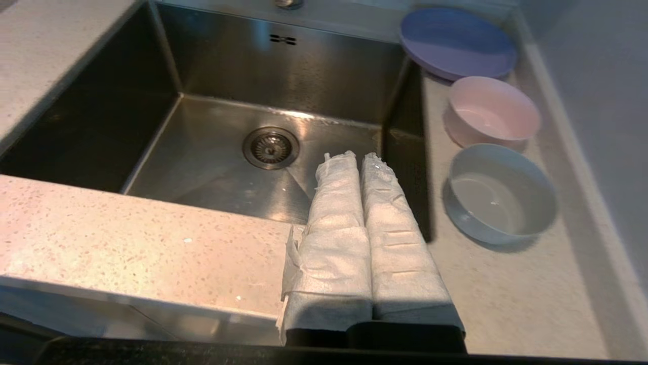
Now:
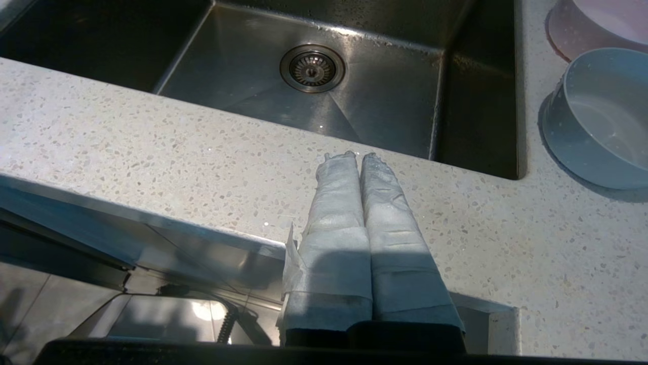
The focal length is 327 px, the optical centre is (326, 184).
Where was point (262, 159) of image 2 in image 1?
[233, 245]
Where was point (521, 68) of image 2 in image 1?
[429, 153]
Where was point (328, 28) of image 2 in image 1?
[282, 112]
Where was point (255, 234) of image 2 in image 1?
[231, 307]
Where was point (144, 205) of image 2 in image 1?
[139, 292]
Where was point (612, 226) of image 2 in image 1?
[497, 272]
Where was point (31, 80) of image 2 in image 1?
[37, 194]
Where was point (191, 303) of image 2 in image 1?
out of view
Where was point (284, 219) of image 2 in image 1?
[254, 292]
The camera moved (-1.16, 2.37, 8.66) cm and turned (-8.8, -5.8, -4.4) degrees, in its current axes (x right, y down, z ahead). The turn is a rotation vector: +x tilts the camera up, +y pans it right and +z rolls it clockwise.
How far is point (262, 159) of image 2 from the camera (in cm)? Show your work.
Match in image 1: (233, 245)
Lens distortion: small
Corrected for the turn = (233, 245) rotated by (8.8, 5.8, 4.4) degrees = (267, 188)
Disparity in y = 188 - 159 = 29 px
Pixels from centre = 188 - 184 = 4 px
Depth = (focal length * move down - pixels from centre * move ahead) / disparity = (327 * 2.37 - 4 * 8.66) / 29 = (774.99 - 34.64) / 29 = 740.35 / 29 = 25.5 cm
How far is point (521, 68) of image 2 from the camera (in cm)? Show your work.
Match in image 1: (429, 153)
Lens distortion: small
Corrected for the turn = (429, 153) rotated by (8.8, 5.8, 4.4) degrees = (474, 109)
Disparity in x = 474 - 521 = -47 px
Pixels from centre = 474 - 326 = 148 px
Depth = (focal length * move right - pixels from centre * move ahead) / disparity = (327 * (-1.16) - 148 * 8.66) / (-47) = (-379.32 - 1281.68) / (-47) = -1661 / (-47) = 35.3 cm
